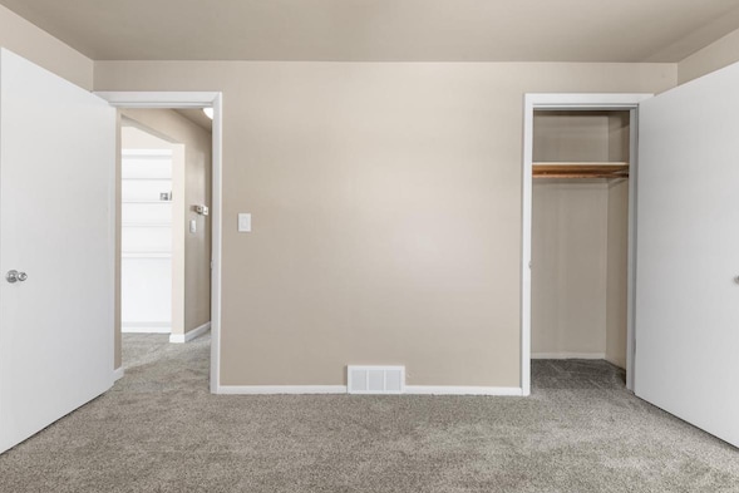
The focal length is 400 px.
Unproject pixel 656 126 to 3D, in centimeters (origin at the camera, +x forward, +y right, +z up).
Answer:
(257, 189, 79)

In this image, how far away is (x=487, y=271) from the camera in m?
2.83

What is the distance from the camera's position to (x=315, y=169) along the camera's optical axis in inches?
112

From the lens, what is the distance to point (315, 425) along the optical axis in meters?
2.34

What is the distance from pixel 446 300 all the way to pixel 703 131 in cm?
183

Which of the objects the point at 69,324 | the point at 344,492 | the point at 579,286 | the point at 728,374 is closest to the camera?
the point at 344,492

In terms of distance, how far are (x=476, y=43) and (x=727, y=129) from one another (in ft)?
4.85

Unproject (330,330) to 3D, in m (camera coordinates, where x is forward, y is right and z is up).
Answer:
(2.87, -0.28, -0.60)

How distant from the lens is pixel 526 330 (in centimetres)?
280

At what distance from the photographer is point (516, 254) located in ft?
9.25

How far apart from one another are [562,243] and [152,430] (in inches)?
138

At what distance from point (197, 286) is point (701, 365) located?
462cm

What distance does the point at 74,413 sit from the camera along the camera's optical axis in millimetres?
2528

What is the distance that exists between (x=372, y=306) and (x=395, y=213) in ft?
2.26

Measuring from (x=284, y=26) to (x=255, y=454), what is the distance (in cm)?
236

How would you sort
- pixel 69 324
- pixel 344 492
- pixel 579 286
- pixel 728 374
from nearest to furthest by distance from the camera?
pixel 344 492 < pixel 728 374 < pixel 69 324 < pixel 579 286

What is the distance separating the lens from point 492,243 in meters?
2.83

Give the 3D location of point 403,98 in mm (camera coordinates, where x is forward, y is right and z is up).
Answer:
(2817, 244, 1054)

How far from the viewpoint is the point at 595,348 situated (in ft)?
12.0

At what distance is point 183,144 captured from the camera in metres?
4.34

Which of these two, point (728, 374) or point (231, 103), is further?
point (231, 103)

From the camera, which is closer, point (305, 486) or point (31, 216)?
point (305, 486)

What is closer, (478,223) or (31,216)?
(31,216)
